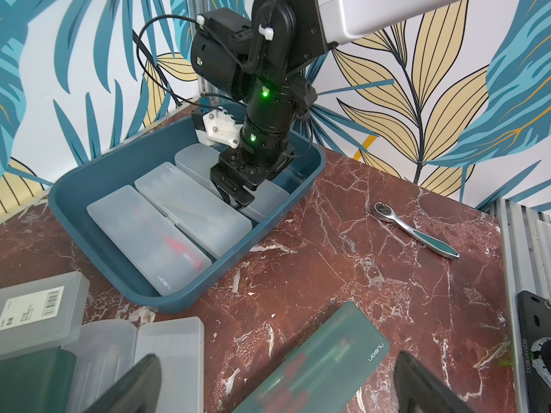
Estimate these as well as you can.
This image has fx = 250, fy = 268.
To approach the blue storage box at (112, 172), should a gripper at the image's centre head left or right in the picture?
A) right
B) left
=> B
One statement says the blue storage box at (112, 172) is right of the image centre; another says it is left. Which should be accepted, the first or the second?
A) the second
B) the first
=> A
